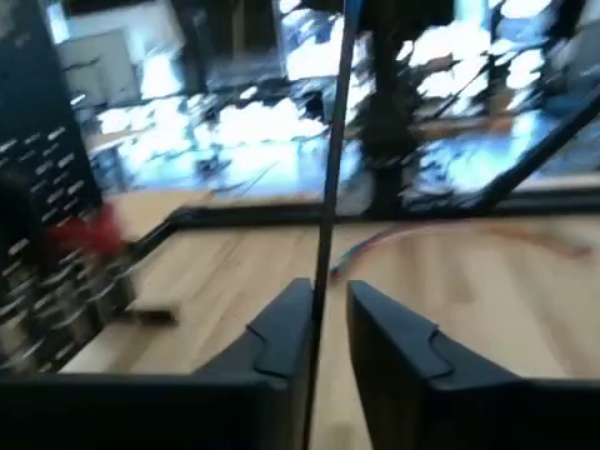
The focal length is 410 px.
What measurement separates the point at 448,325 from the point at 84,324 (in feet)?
1.069

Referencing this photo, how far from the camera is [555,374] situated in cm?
30.1

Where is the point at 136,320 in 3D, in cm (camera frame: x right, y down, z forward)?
(-17.9, 10.5, 43.7)

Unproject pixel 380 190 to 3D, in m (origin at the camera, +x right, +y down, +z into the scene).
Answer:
(0.124, -0.053, 0.626)

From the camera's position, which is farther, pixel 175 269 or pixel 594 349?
pixel 175 269

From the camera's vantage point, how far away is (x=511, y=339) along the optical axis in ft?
1.122

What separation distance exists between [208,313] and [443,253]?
28.8cm

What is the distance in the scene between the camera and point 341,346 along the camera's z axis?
1.177ft

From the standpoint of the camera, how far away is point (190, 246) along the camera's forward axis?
0.608 m

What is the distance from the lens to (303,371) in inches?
2.88

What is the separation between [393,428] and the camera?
0.072 metres

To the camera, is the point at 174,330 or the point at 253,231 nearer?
the point at 174,330

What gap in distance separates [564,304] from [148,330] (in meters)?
0.408

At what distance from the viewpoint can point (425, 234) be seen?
0.552m

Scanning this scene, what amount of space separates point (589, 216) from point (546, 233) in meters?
0.082

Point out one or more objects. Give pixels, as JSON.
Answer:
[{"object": "dark shaft", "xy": [330, 188]}]

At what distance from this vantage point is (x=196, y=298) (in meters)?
0.468

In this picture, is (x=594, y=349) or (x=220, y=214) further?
(x=220, y=214)
